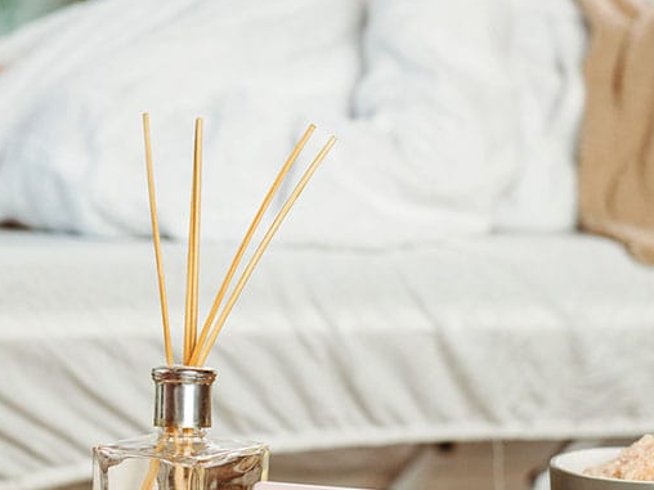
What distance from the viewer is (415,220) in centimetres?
184

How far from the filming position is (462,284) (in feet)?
5.92

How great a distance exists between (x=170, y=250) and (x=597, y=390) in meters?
0.49

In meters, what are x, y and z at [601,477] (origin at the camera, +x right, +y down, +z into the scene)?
(0.18, 0.15, 1.11)

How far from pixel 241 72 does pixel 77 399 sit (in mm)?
539

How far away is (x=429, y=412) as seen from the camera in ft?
5.93

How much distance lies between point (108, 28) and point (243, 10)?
0.18 meters

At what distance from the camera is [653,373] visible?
185 cm

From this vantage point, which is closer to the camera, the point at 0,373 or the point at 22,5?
the point at 0,373

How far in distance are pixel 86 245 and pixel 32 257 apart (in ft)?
0.29

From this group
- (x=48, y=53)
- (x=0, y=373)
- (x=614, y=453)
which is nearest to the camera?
(x=614, y=453)

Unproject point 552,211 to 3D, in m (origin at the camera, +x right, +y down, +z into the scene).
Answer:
(0.27, -0.04, 2.01)

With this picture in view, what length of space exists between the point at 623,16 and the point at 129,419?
2.90 ft

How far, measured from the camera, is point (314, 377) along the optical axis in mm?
1764

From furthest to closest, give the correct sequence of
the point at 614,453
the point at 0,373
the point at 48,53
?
the point at 48,53, the point at 0,373, the point at 614,453

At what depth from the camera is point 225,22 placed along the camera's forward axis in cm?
215

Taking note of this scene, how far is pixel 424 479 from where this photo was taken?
1933 millimetres

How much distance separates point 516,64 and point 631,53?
14cm

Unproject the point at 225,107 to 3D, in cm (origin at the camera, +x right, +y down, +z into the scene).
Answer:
(-12, -16, 193)

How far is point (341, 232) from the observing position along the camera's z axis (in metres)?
1.80

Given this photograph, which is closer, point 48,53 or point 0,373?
point 0,373

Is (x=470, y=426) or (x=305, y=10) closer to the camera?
(x=470, y=426)

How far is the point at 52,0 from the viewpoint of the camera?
4265 mm
